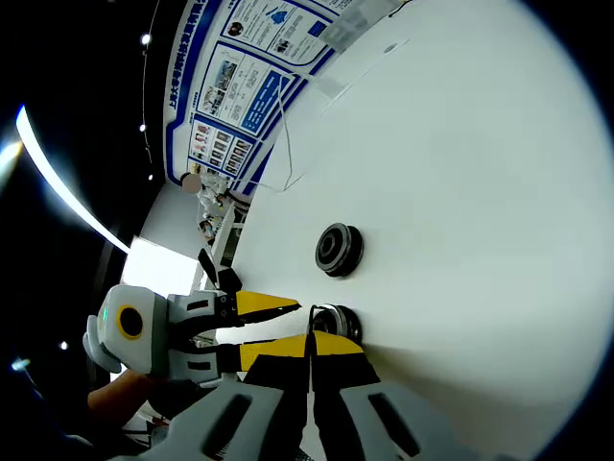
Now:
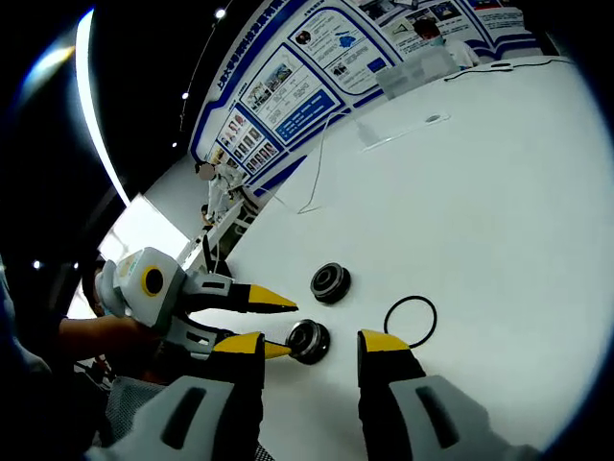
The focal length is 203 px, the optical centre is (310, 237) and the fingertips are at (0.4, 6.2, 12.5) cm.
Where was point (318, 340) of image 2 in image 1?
[345, 327]
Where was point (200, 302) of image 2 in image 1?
[192, 327]
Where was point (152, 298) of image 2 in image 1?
[135, 341]
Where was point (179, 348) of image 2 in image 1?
[189, 382]
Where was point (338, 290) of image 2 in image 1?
[350, 255]
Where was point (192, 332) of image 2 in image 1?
[193, 361]
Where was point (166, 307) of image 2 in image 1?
[157, 345]
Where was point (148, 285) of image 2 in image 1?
[125, 329]
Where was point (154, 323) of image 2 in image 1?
[151, 366]
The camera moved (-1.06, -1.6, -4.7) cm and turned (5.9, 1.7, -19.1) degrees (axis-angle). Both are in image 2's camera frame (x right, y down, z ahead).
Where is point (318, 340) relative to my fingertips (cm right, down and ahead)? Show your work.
Same point in image 1: (345, 327)
Lens distortion: too large to triangulate
Estimated depth ≈ 16.2 cm
Right of the camera ≈ 0.7 cm
Down from the camera ≈ 9.0 cm
Offset = (right, down, depth) - fingertips = (0.7, 9.0, 16.2) - (0.4, 6.2, 12.5) = (0.3, 2.8, 3.7) cm
Between the fingers? no
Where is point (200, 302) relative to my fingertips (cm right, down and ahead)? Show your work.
Same point in image 1: (192, 327)
Lens distortion: too large to triangulate
Estimated depth ≈ 18.0 cm
Right of the camera ≈ -11.5 cm
Down from the camera ≈ 6.7 cm
Offset = (right, down, depth) - fingertips = (-11.5, 6.7, 18.0) - (0.4, 6.2, 12.5) = (-11.9, 0.5, 5.5) cm
Between the fingers? no
